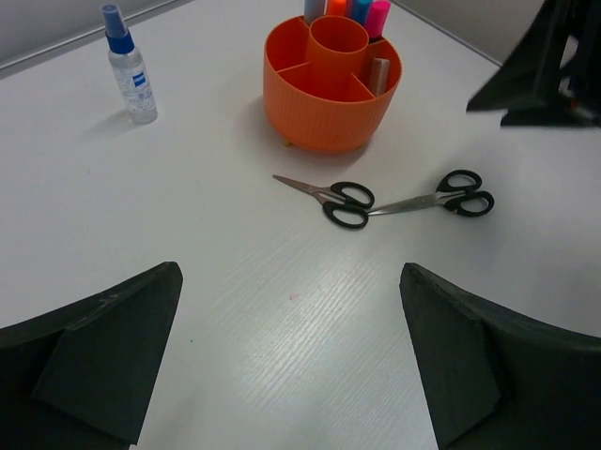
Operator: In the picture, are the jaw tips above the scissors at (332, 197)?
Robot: No.
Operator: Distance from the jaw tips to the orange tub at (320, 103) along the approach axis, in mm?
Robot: 238 mm.
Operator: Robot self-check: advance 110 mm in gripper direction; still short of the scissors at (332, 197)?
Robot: Yes.
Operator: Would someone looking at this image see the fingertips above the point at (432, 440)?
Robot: Yes.
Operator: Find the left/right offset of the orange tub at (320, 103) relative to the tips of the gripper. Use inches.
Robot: Right 0.9 in.
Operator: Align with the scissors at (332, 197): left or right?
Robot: Right.
